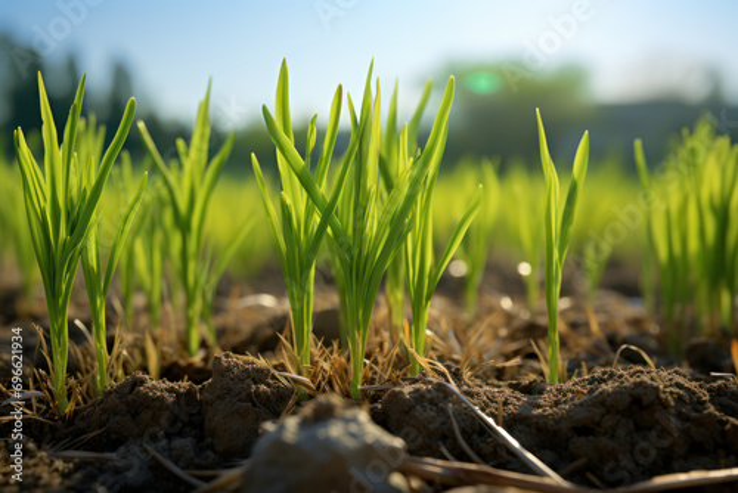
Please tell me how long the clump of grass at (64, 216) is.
144 millimeters, roughly.
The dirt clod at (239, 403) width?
Best guess: 40 millimeters.
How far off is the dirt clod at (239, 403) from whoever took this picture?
The depth is 277 millimeters.
